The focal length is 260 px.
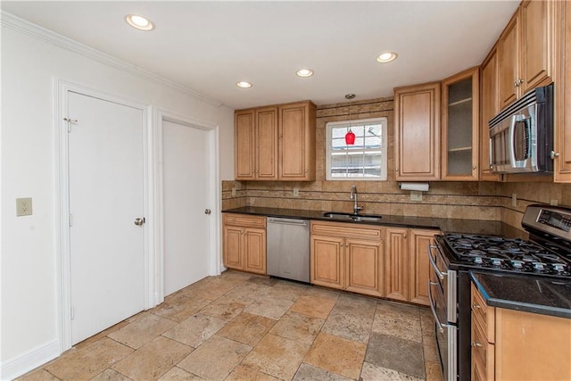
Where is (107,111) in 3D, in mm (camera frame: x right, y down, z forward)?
(-1587, -700, 2305)

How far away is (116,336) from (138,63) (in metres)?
2.43

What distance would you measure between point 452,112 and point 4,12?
3.67 meters

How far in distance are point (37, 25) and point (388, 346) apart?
351cm

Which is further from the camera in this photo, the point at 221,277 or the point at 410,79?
the point at 221,277

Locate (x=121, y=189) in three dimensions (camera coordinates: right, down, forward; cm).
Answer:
(-155, -1, 245)

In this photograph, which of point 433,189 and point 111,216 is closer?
point 111,216

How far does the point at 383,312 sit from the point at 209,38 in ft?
9.60

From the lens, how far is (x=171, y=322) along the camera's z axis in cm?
244

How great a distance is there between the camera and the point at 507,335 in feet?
3.55

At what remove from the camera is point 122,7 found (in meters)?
1.60

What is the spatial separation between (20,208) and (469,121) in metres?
3.77

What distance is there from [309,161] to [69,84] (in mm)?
2524

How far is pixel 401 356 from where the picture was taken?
196cm

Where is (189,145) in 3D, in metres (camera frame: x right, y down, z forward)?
(-1.21, -0.56, 3.26)

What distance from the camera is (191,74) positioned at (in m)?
2.61

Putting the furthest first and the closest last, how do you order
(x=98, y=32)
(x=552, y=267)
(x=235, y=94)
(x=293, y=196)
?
(x=293, y=196) → (x=235, y=94) → (x=98, y=32) → (x=552, y=267)

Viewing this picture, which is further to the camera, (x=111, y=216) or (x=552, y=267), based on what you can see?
(x=111, y=216)

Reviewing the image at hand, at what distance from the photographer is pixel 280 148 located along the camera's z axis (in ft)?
11.9

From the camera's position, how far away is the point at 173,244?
308 centimetres

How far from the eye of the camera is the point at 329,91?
311cm

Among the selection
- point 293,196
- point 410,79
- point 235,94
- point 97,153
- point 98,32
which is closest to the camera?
point 98,32

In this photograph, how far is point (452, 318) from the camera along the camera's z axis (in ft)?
4.87
